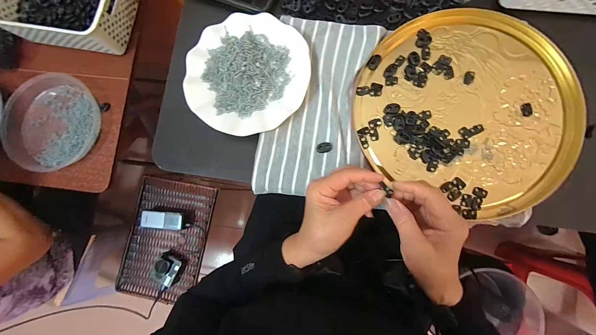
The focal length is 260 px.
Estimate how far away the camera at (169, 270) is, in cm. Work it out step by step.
Edge pixels: (179, 252), (160, 288)
True size ≈ 12.3 cm
Size in pixels = √((179 − 160)² + (288 − 252)²) = 41 px
Depth = focal length × true size / size in pixels = 260 × 12.3 / 41 = 78.0 cm
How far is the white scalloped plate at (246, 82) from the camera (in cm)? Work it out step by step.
Edge pixels: (184, 77), (310, 77)
True size ≈ 19.0 cm
Size in pixels = 310 − 184 = 126 px
Depth = focal length × true size / size in pixels = 260 × 19.0 / 126 = 39.2 cm
